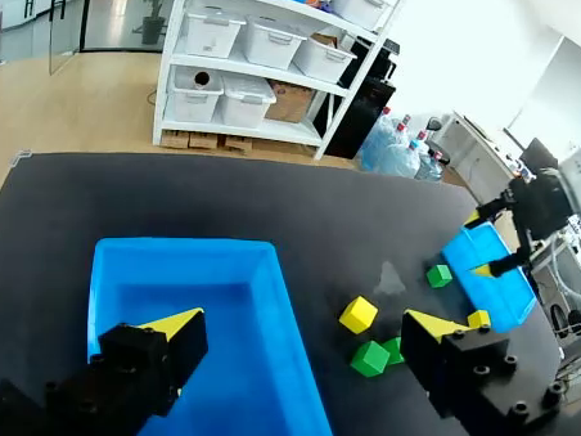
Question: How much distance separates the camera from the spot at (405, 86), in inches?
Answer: 84.0 inches.

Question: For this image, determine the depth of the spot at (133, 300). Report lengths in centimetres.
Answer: The spot at (133, 300) sits about 23.5 centimetres away.

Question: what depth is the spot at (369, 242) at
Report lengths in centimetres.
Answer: The spot at (369, 242) sits about 42.5 centimetres away.

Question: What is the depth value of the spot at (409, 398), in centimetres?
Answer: 26.3 centimetres, roughly.

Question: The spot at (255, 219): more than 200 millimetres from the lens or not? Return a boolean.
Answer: true

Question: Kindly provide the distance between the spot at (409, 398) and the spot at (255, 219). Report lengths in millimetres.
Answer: 319 millimetres or so.

